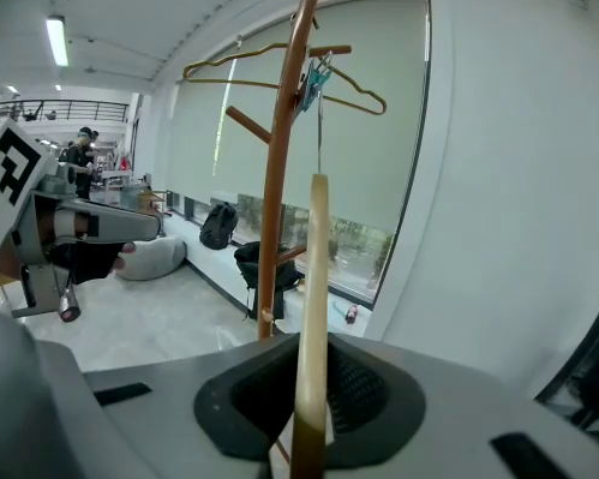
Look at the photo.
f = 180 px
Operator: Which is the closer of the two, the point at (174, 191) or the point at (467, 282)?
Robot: point at (467, 282)
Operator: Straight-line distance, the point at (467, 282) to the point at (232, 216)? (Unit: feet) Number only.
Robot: 6.0
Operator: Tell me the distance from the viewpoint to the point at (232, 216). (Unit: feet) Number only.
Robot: 5.7
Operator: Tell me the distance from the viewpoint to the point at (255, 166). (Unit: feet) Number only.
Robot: 4.5
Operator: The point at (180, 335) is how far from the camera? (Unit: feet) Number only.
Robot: 3.5
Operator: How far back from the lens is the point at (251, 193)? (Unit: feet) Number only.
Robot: 4.8
